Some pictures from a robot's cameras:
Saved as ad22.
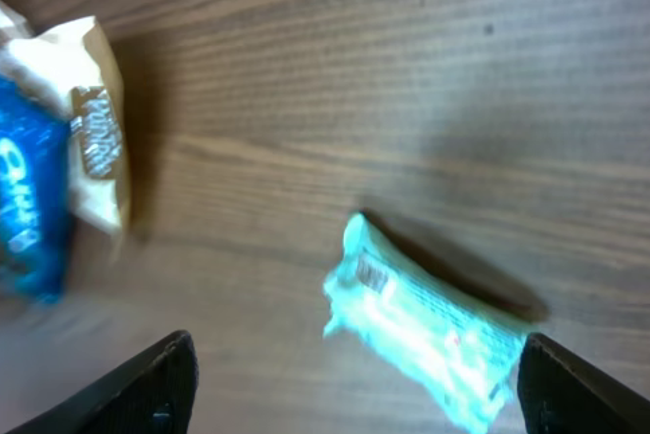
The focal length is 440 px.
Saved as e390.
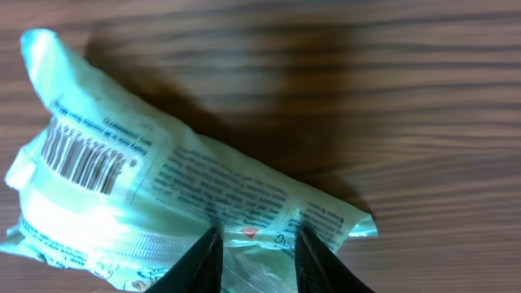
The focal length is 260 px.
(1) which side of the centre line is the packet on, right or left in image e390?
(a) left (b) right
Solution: (a) left
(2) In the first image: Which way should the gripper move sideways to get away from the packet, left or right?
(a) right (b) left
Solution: (b) left
